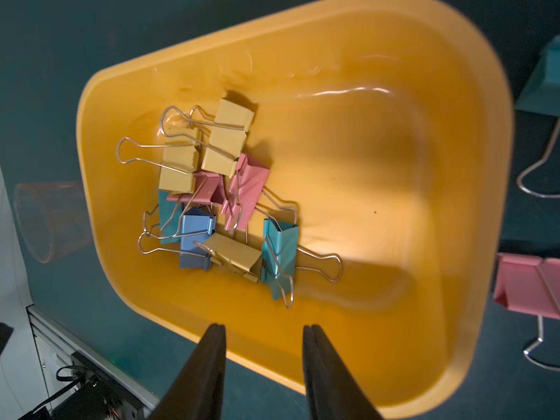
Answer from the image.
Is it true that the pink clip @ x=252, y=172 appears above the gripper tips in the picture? yes
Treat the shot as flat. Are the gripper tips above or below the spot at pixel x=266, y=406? above
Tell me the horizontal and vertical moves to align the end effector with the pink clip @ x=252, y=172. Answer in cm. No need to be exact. left 0 centimeters and up 3 centimeters
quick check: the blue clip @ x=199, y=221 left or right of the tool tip left
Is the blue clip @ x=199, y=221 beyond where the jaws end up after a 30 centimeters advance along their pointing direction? no
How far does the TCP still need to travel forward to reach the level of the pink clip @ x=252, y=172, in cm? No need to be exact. 10 centimeters
